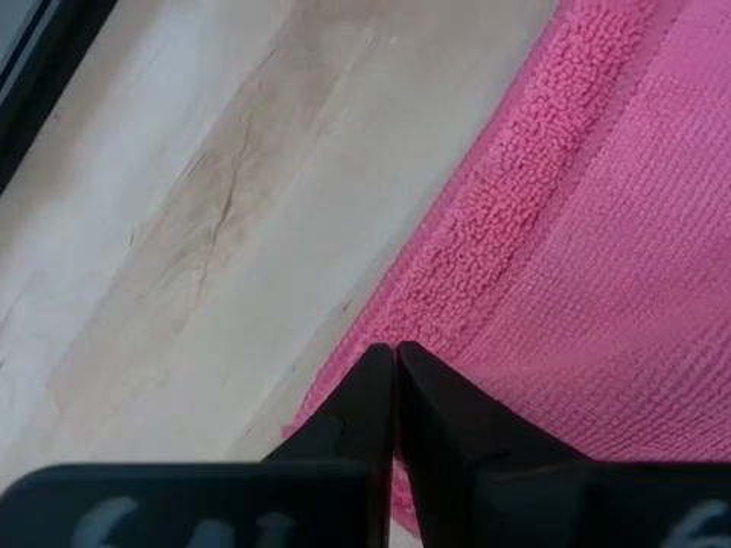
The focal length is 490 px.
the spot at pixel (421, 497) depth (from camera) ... 8.4 cm
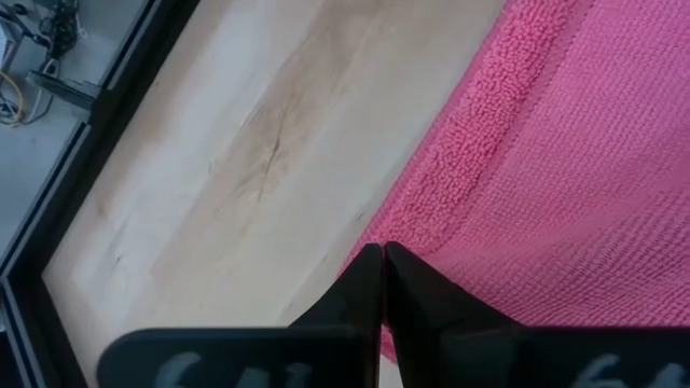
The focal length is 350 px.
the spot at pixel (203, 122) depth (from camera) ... 20.8 cm
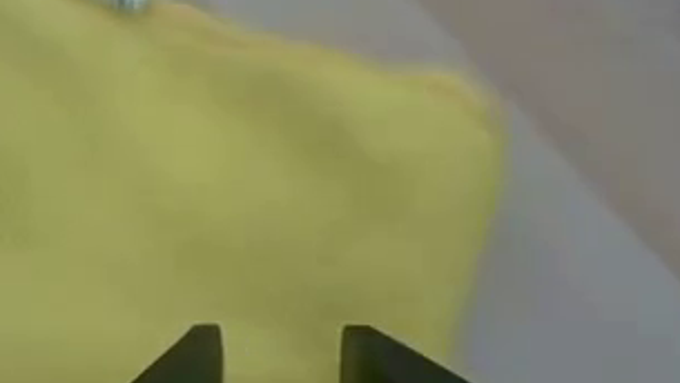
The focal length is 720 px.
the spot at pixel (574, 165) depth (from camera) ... 17.1 cm
